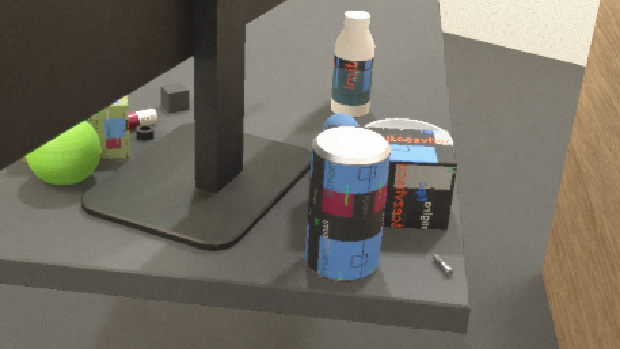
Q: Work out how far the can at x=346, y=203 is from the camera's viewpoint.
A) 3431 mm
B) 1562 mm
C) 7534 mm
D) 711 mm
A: D
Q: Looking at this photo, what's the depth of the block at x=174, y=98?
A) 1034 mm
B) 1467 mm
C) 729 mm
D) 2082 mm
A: A
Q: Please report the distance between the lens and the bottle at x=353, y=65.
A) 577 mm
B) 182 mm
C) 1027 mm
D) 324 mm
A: C
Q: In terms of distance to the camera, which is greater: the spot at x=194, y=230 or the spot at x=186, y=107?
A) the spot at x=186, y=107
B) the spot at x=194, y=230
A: A
